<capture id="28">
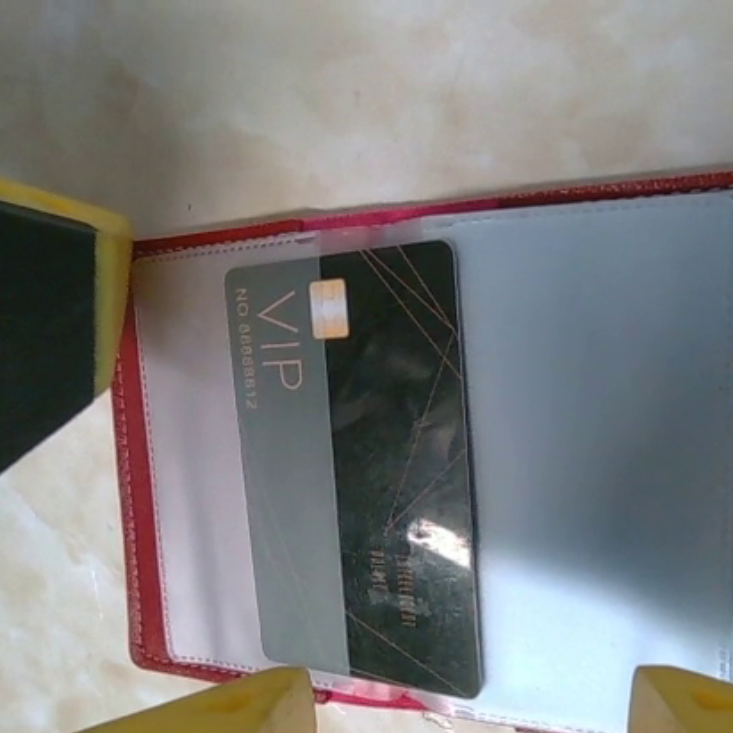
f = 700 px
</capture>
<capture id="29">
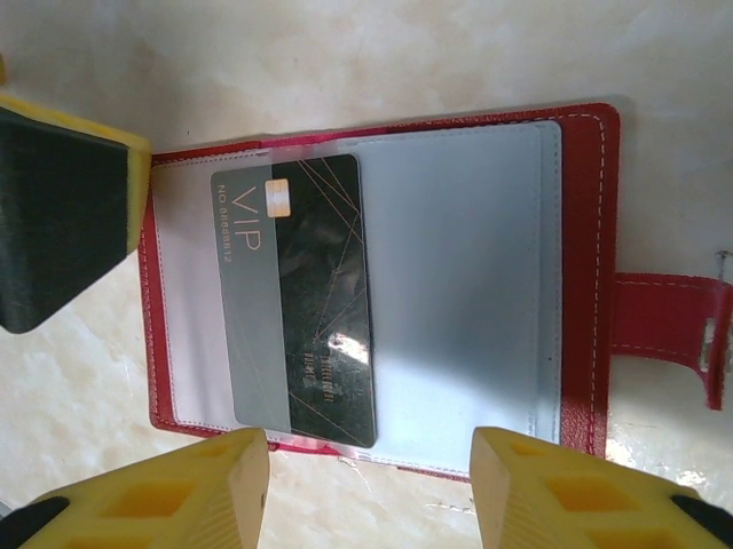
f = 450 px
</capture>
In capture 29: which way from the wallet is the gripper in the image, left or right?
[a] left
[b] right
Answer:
a
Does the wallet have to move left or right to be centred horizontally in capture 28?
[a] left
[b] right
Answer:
a
